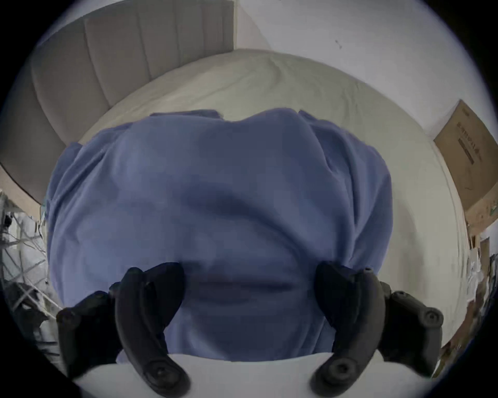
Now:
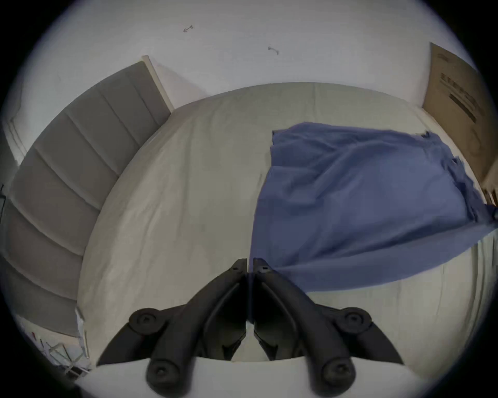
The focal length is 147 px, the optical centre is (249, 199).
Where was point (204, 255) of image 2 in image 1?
[301, 95]
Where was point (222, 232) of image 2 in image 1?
[312, 93]
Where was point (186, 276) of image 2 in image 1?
[288, 98]
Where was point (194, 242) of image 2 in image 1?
[292, 90]
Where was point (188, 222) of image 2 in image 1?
[285, 83]
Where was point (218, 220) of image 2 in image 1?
[308, 90]
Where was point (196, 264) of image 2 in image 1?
[296, 96]
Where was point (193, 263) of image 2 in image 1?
[293, 95]
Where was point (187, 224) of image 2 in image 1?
[284, 84]
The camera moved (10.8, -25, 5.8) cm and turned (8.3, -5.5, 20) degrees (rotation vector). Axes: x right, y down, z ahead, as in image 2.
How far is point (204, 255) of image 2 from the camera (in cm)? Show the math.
Same point in image 1: (301, 95)
Lens distortion: too large to triangulate
Depth ≈ 17.2 cm
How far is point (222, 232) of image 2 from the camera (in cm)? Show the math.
Same point in image 1: (312, 93)
Lens distortion: too large to triangulate
Depth ≈ 18.5 cm
